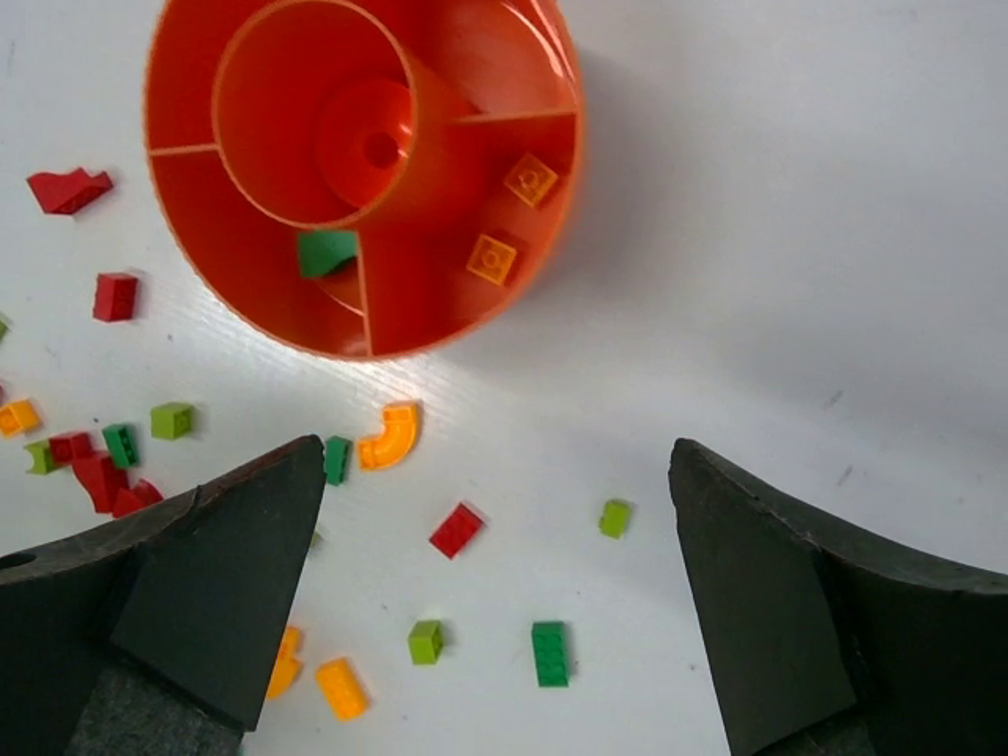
Q: nearer the camera? the round orange plastic bowl or the green brick at 426,638
Answer in a sentence.
A: In this photo, of the round orange plastic bowl and the green brick at 426,638, the one closer to the camera is the round orange plastic bowl.
Q: How much is the width of the orange square brick at 492,260? Answer in a sentence.
A: Width-wise, the orange square brick at 492,260 comes in at 0.7 in.
Q: The orange square brick at 492,260 is how far from the camera? Answer in a sentence.
A: Judging by eye, the orange square brick at 492,260 is 10.0 in from the camera.
